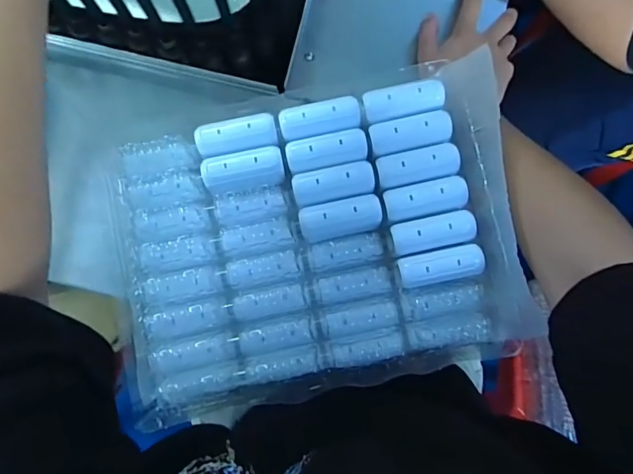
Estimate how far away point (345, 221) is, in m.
0.431
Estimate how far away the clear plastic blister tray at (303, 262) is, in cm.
43.9
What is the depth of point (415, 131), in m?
0.429
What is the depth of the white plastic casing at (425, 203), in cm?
42.9
